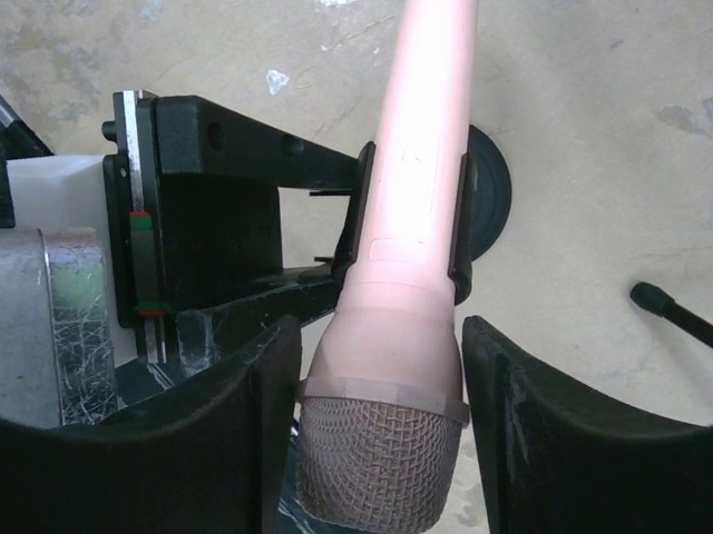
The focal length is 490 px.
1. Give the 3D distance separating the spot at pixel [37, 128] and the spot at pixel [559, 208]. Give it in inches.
Around 16 inches.
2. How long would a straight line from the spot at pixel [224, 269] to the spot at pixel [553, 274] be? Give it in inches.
Approximately 10 inches.
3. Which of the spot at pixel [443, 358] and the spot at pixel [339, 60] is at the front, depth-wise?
The closer one is the spot at pixel [443, 358].
